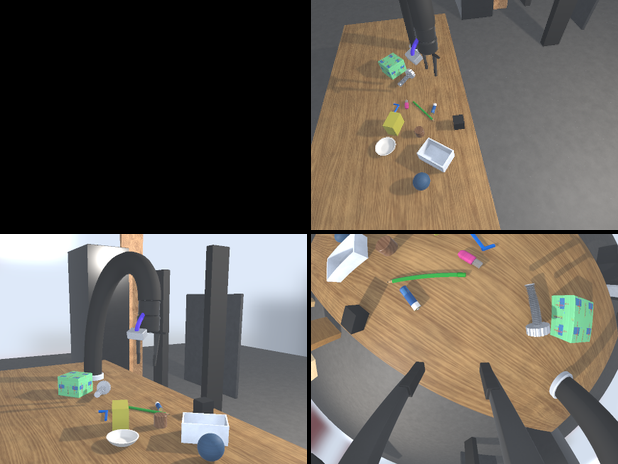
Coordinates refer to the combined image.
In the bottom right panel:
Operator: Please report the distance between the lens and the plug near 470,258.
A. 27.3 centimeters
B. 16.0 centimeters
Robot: B. 16.0 centimeters
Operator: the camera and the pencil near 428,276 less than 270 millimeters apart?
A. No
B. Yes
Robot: B. Yes
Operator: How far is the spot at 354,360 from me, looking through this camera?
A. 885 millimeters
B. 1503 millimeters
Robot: A. 885 millimeters
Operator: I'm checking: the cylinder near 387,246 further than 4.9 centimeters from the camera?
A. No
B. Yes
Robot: B. Yes
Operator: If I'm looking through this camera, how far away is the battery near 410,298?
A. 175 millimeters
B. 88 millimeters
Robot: A. 175 millimeters
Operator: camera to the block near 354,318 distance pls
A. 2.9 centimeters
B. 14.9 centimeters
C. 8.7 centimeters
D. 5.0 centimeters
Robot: B. 14.9 centimeters
